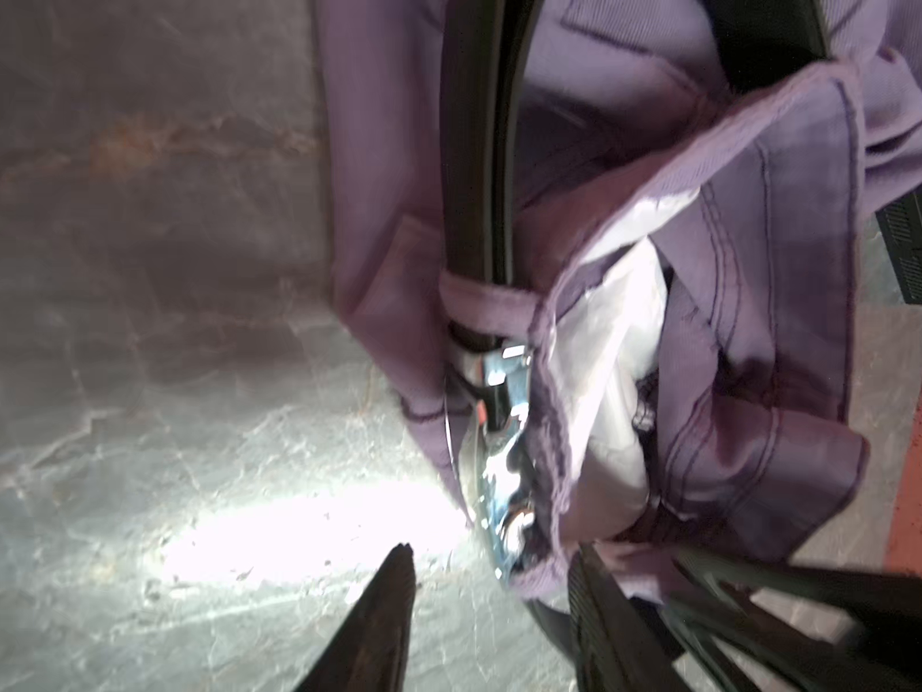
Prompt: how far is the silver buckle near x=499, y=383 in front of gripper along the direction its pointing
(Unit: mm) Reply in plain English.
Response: 31 mm along the approach axis.

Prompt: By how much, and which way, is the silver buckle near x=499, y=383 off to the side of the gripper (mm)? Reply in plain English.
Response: For the silver buckle near x=499, y=383: 2 mm right.

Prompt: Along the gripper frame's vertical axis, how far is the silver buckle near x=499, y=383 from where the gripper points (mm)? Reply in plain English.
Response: A correction of 28 mm up.

